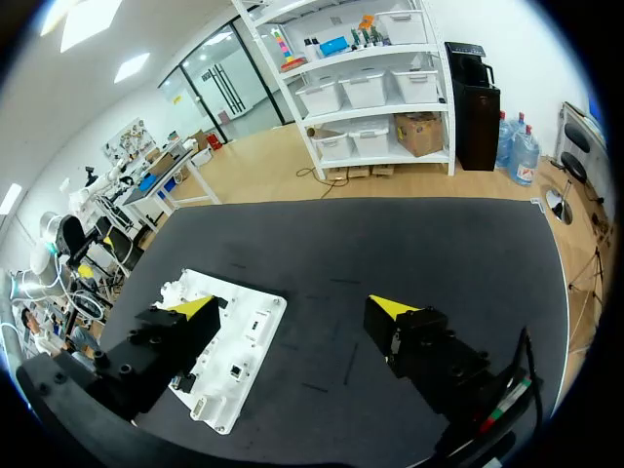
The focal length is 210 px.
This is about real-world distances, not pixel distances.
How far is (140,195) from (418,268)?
201.4cm

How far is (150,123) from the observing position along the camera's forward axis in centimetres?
253.4

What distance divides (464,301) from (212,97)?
376.9cm

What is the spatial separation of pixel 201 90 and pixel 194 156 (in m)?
1.19

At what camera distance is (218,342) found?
0.939 ft

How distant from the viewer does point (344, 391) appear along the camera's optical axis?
189 millimetres

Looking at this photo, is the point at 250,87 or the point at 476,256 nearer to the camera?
the point at 476,256

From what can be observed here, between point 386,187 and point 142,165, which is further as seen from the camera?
point 142,165

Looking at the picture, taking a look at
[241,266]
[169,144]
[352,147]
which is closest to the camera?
[241,266]

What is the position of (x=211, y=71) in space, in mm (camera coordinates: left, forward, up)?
(1425, 2325, 2484)

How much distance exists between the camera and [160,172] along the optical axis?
1.49m

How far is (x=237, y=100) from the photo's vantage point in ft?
8.96

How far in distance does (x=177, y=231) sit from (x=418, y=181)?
1.44 metres

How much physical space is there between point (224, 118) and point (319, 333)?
143.86 inches

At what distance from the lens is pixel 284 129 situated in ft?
9.53

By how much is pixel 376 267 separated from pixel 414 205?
0.462 feet

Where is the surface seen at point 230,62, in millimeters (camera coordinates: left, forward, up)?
(1062, 2218, 2493)

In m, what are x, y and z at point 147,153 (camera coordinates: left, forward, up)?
(1.716, 1.723, 0.839)

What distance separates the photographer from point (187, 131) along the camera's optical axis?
314.9 centimetres

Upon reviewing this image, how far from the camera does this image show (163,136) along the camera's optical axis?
283.0cm

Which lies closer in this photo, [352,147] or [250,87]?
[352,147]

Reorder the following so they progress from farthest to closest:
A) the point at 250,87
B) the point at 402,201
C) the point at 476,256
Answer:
the point at 250,87
the point at 402,201
the point at 476,256

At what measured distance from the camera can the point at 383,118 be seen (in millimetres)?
1274
